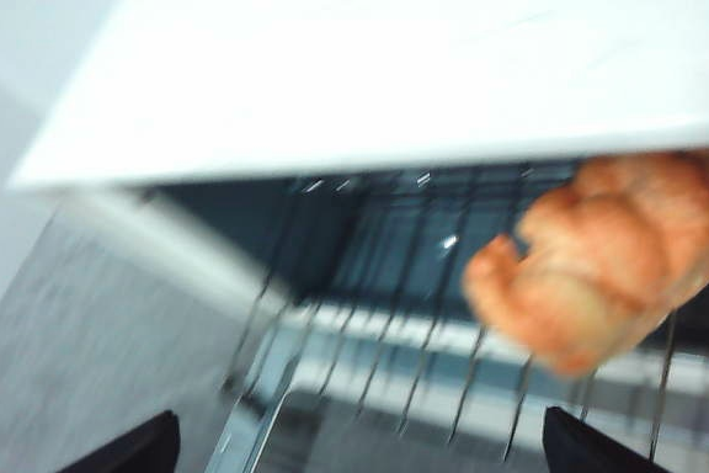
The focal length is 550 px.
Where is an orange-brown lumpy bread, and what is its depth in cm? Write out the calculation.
Location: (630, 239)
Opposite edges: (569, 183), (674, 308)
Apparent span = √((674 - 569)² + (308 - 183)²) = 163 px
True span ≈ 5.0 cm
Depth = focal length × true span / apparent span = 550 × 5.0 / 163 = 16.9 cm
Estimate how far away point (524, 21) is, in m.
0.110
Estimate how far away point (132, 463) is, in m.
0.101
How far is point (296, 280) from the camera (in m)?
0.327
